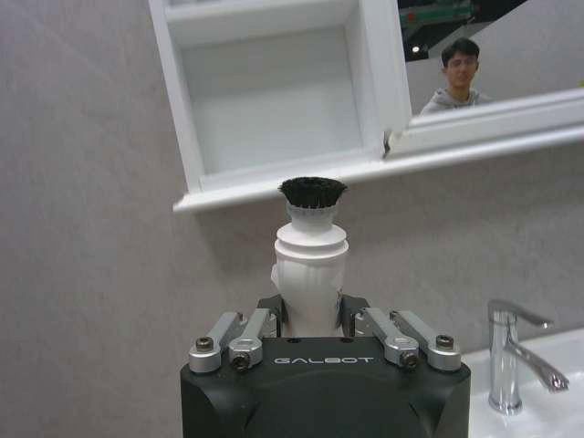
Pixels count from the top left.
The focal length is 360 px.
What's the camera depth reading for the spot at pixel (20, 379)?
587 mm

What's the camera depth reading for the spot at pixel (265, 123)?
576 mm

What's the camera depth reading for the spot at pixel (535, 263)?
658 mm

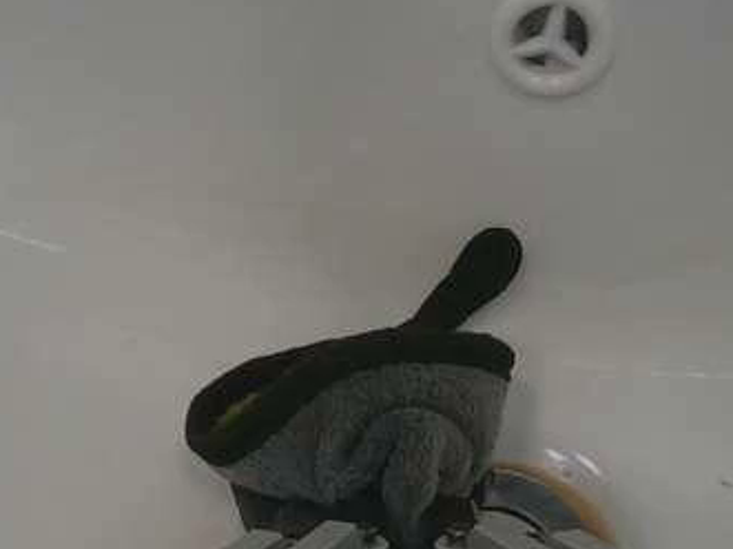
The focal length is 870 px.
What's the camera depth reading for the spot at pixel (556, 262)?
246 mm

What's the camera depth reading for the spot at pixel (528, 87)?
220 mm

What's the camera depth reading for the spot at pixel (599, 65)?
213 mm

